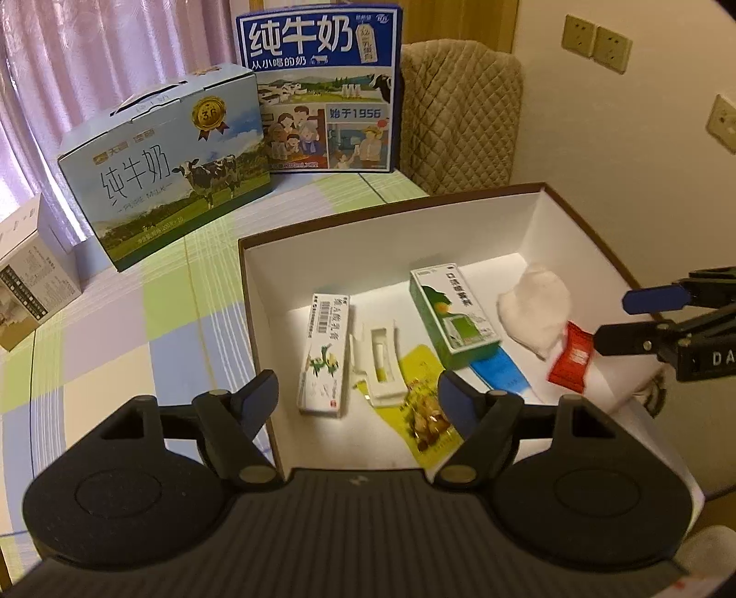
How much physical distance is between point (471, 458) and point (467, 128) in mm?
781

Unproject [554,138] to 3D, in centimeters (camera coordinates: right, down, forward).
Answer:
(49.5, -39.2, 70.5)

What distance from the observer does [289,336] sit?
1.176 feet

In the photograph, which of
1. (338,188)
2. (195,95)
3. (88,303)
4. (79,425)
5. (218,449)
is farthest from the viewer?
(338,188)

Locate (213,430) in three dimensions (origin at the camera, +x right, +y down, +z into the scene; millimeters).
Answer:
(-36, 34, 75)

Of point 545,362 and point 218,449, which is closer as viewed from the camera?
point 218,449

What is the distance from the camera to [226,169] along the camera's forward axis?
1.432ft

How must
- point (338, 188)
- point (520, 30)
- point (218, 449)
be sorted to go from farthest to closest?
point (520, 30), point (338, 188), point (218, 449)

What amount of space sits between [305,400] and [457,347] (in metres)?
0.14

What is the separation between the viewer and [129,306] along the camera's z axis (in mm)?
380

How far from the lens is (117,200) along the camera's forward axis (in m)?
0.35

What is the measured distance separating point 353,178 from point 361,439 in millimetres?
407

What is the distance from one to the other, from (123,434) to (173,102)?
40.0cm

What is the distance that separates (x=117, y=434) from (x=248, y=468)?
4.2 centimetres

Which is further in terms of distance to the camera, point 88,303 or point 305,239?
point 88,303

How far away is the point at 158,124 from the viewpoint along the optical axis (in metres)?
0.33

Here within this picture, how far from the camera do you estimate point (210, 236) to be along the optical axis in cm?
45.8

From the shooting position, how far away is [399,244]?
352 millimetres

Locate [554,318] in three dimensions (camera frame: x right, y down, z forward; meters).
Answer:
(0.207, 0.027, 0.321)

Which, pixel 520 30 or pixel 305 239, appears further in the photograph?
pixel 520 30

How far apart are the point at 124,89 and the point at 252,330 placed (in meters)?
1.31

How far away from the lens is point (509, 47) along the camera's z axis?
2.110 feet

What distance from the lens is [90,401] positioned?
294mm
